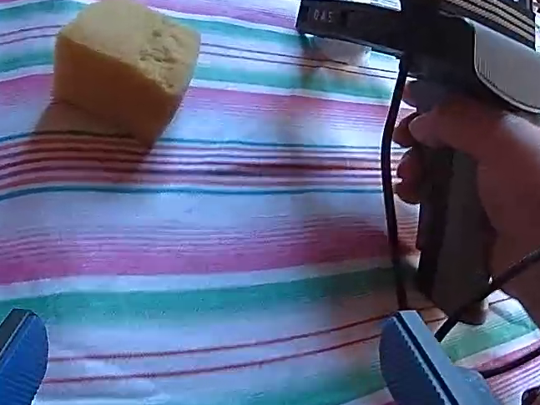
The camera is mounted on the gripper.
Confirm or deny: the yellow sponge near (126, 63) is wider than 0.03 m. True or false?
true

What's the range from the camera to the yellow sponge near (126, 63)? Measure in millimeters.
approximately 215 mm

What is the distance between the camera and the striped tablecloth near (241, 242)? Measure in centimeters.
approximately 22.1 cm

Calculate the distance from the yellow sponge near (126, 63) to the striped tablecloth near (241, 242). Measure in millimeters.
approximately 91 mm

